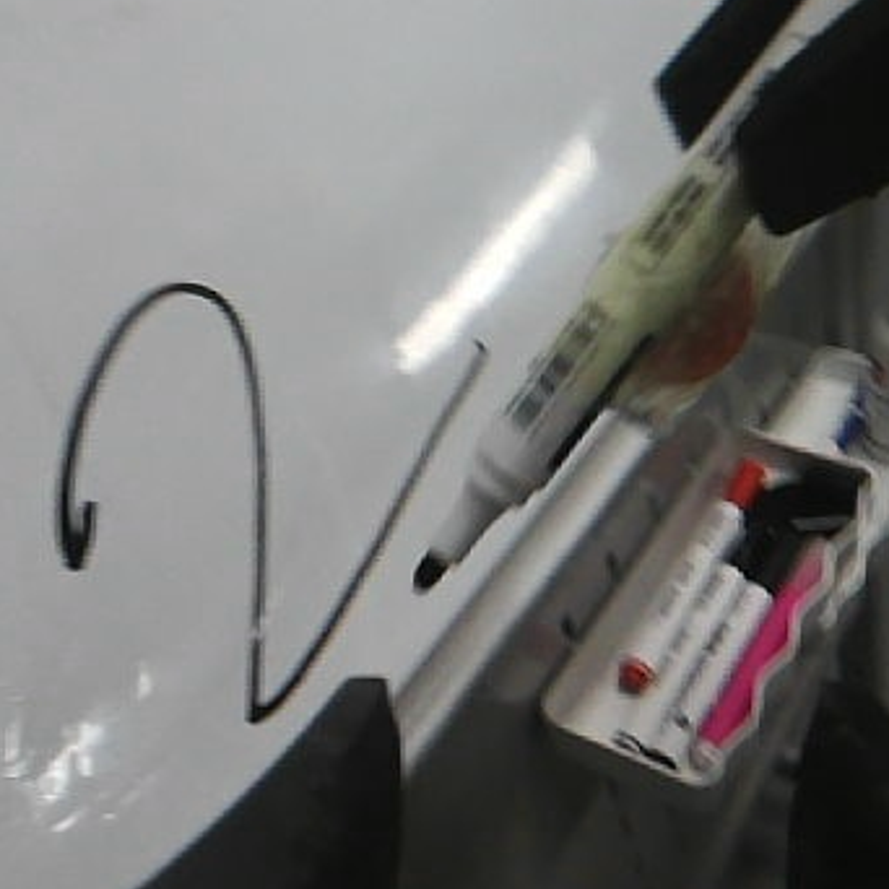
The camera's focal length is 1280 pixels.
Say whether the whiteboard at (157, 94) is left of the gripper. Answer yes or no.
Yes.
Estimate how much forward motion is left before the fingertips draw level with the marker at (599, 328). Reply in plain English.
Still 92 millimeters.
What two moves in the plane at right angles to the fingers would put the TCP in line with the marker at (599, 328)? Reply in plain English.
Approximately 2 millimeters to the right and 14 millimeters up.
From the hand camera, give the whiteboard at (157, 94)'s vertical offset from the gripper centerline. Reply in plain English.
A correction of 23 millimeters up.
